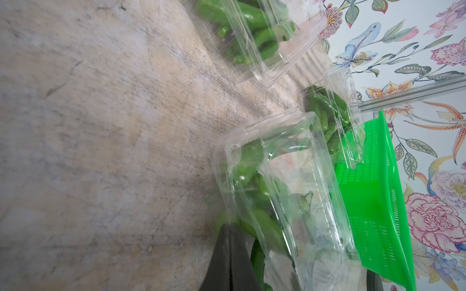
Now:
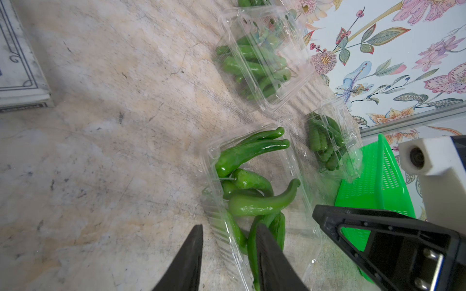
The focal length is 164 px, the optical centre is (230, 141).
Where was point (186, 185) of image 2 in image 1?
[133, 203]
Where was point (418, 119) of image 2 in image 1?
[415, 94]
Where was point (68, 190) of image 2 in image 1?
out of view
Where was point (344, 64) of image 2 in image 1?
[350, 26]
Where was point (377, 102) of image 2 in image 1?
[377, 74]
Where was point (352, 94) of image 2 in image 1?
[352, 65]
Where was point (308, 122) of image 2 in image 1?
[308, 97]
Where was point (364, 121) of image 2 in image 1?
[359, 95]
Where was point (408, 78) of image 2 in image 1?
[416, 47]
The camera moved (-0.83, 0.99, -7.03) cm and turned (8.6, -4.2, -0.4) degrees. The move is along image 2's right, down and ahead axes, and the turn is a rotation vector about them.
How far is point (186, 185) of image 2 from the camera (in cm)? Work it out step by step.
Same point in image 1: (133, 203)
Lens distortion: small
Without the rotation = (133, 203) rotated by (-8.6, 4.2, 0.4) degrees = (142, 229)
Shift in x = 142 - 186 = -44 px
Pixels from centre = 142 - 230 = -88 px
Depth = (focal length · move right - pixels from centre · move ahead) / shift = (164 · (-0.83) - (-88) · (-7.03)) / (-44) = (-136.12 - 618.64) / (-44) = -754.76 / (-44) = 17.2 cm
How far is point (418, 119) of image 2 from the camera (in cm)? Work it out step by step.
Same point in image 1: (415, 94)
Lens distortion: small
Without the rotation = (415, 94) rotated by (-8.6, 4.2, 0.4) degrees = (438, 118)
Shift in x = 438 - 418 = 20 px
Pixels from centre = 438 - 230 = 208 px
Depth = (focal length · move right - pixels from centre · move ahead) / shift = (164 · (-0.83) - 208 · (-7.03)) / 20 = (-136.12 - (-1462.24)) / 20 = 1326.12 / 20 = 66.3 cm
